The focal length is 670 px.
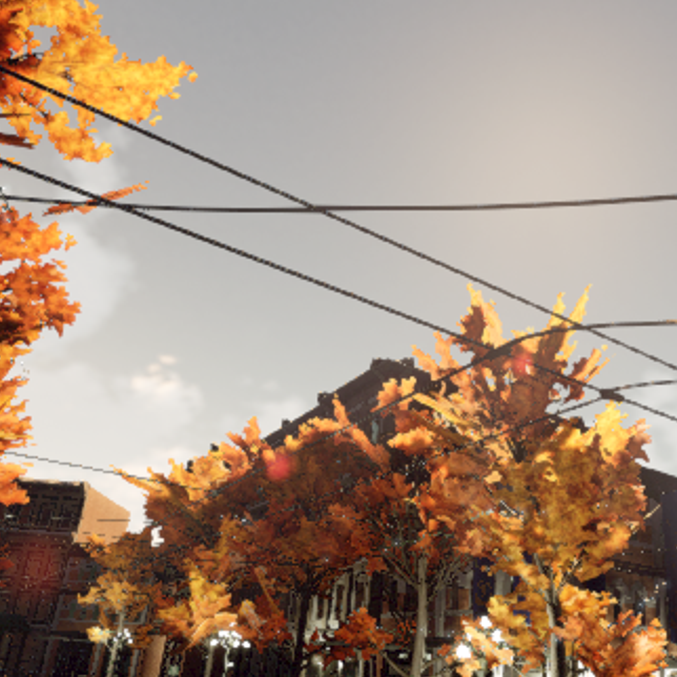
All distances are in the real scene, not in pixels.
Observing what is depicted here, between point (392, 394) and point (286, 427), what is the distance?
61.7ft

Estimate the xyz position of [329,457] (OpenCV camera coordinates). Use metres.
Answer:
(-0.20, 4.09, 22.40)

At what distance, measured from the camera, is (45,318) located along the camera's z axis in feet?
99.2

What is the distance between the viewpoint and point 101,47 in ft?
30.2

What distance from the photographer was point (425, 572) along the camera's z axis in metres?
16.6

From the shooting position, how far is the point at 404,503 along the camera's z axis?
1850 centimetres

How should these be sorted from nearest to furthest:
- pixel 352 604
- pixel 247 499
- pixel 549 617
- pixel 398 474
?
pixel 549 617 → pixel 398 474 → pixel 352 604 → pixel 247 499

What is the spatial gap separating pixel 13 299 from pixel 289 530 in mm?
14154

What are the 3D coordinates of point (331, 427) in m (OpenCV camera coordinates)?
(-0.10, 2.70, 19.53)

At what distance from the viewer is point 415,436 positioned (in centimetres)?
1392

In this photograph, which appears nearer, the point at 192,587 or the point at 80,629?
the point at 192,587

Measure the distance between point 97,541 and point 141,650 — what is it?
8651 millimetres

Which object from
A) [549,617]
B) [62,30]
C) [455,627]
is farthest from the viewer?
[455,627]

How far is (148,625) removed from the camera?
4600 centimetres

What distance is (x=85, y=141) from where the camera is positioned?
33.3 feet

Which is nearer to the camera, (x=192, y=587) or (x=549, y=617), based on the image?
(x=549, y=617)

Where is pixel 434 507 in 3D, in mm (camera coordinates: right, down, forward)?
(1837, 3213, 12186)

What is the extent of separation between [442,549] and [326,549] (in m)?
3.08

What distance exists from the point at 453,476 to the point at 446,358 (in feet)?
8.58

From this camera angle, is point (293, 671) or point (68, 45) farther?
point (293, 671)

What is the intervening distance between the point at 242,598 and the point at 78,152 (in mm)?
31128

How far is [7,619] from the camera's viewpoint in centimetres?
4739

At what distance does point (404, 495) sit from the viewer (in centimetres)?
1720
